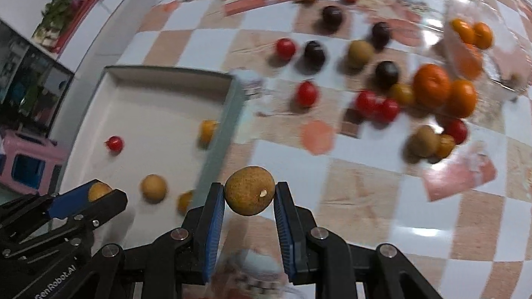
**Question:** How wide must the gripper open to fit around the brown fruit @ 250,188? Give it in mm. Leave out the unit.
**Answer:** 26

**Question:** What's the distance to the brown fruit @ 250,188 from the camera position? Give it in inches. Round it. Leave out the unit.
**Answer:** 4

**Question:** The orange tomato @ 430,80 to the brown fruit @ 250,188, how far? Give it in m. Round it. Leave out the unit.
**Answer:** 0.17

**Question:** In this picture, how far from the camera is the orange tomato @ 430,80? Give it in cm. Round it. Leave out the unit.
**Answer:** 14

